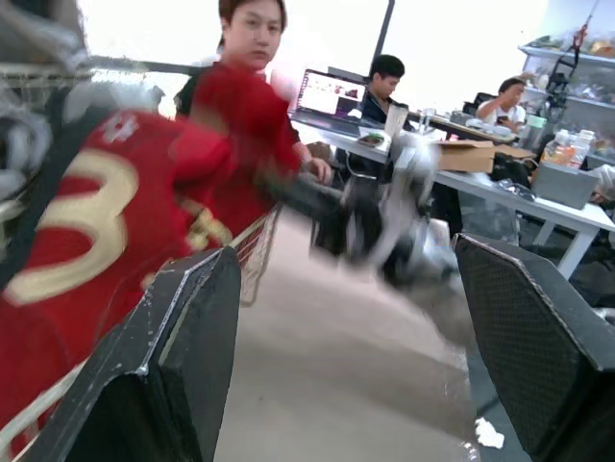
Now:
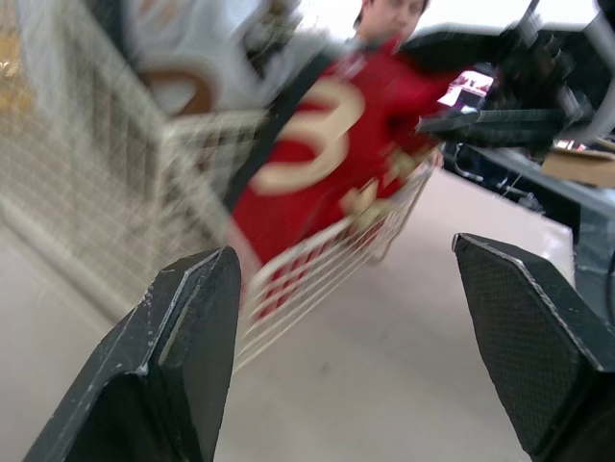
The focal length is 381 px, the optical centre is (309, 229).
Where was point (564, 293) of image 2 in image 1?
on the gripper
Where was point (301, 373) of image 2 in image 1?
out of view
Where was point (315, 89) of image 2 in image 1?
[75, 165]
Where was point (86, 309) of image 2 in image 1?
out of view
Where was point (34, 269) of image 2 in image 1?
out of view
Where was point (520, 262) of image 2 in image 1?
on the gripper
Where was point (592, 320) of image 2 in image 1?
on the gripper
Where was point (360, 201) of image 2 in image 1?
hidden
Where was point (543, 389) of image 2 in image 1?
on the gripper
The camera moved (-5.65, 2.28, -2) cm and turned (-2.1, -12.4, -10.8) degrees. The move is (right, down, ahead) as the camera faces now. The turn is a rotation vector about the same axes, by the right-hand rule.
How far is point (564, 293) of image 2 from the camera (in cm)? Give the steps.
Same point in image 1: it moves with the camera, so can't triangulate
Depth by eye ≈ 6.7 cm
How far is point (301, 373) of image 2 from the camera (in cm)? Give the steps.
Same point in image 1: out of view, so can't triangulate
Depth by eye ≈ 25.2 cm
